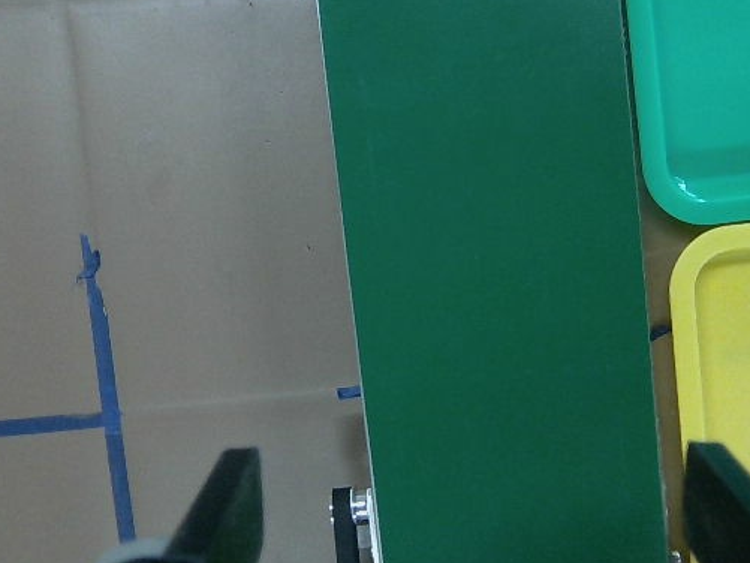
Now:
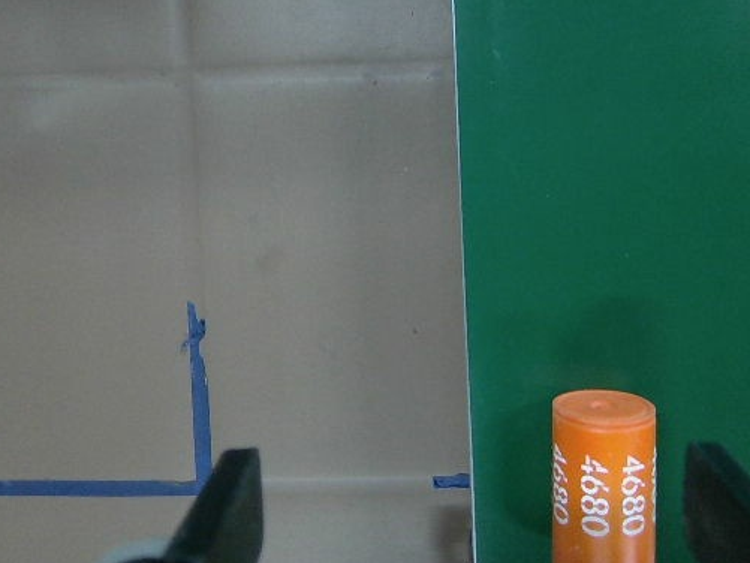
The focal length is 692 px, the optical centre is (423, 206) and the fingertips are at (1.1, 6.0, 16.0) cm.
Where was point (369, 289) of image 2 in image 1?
[260, 209]
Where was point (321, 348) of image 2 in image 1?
[217, 270]
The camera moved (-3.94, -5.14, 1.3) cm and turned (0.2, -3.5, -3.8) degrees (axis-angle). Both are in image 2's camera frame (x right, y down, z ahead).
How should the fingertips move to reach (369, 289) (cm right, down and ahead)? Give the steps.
Same point in image 1: (260, 209)
Lens distortion: small
Without the rotation = (260, 209) rotated by (-0.2, 3.5, 3.8) degrees = (304, 202)
Disparity in y = 202 - 289 = -87 px
Pixels from centre = 202 - 206 = -4 px
Depth = (focal length × move down - pixels from centre × move ahead) / disparity = (692 × (-5.14) - (-4) × 1.3) / (-87) = (-3556.88 - (-5.2)) / (-87) = -3551.68 / (-87) = 40.8 cm
Right of the camera = (x - centre x) × depth / focal length = (369 - 423) × 40.8 / 692 = -3.2 cm
Down from the camera = (y - centre y) × depth / focal length = (289 - 206) × 40.8 / 692 = 4.9 cm
Offset = (right, down, depth) - fingertips = (-3.2, 4.9, 40.8) - (1.1, 6.0, 16.0) = (-4.3, -1.1, 24.8) cm
Would the fingertips close on that exact spot? no
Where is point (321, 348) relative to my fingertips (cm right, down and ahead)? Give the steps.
Same point in image 1: (217, 270)
Lens distortion: small
Without the rotation = (217, 270) rotated by (-0.2, 3.5, 3.8) degrees = (258, 259)
Disparity in y = 259 - 348 = -89 px
Pixels from centre = 259 - 206 = 53 px
Depth = (focal length × move down - pixels from centre × move ahead) / disparity = (692 × (-5.14) - 53 × 1.3) / (-89) = (-3556.88 - 68.9) / (-89) = -3625.78 / (-89) = 40.7 cm
Right of the camera = (x - centre x) × depth / focal length = (321 - 423) × 40.7 / 692 = -6.0 cm
Down from the camera = (y - centre y) × depth / focal length = (348 - 206) × 40.7 / 692 = 8.4 cm
Offset = (right, down, depth) - fingertips = (-6.0, 8.4, 40.7) - (1.1, 6.0, 16.0) = (-7.1, 2.4, 24.7) cm
Would the fingertips close on that exact spot? no
